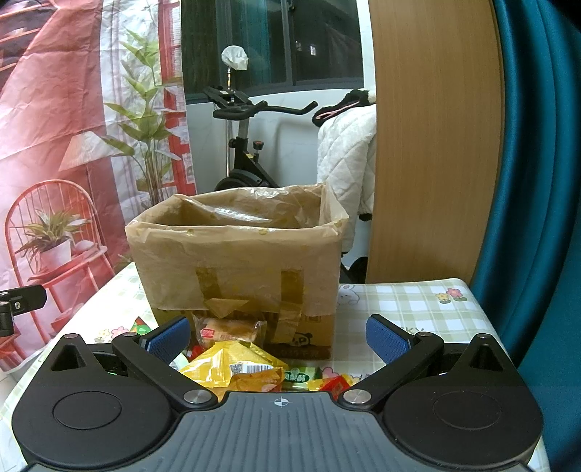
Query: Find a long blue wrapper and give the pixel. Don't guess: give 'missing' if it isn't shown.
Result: missing
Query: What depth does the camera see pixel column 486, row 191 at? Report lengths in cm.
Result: 48.0 cm
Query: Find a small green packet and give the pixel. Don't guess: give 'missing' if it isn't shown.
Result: column 300, row 378
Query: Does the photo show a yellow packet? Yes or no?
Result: yes
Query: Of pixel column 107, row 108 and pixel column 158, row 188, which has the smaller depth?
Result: pixel column 107, row 108
